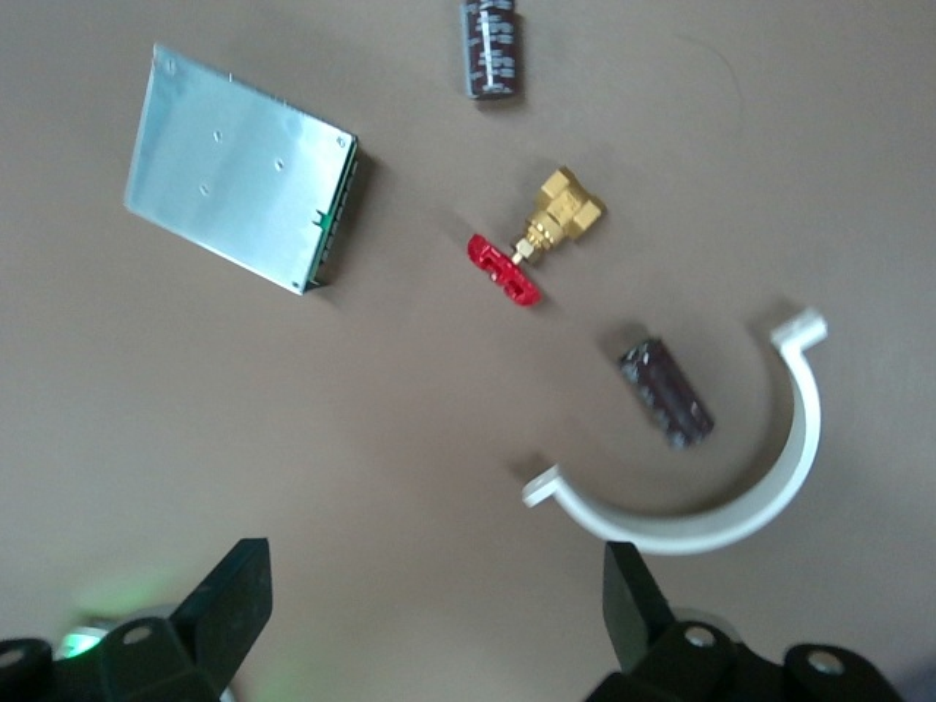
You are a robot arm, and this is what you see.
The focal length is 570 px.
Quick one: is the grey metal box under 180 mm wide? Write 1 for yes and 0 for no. 1
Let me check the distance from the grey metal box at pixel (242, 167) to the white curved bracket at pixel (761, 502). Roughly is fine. Roughly 366 mm.
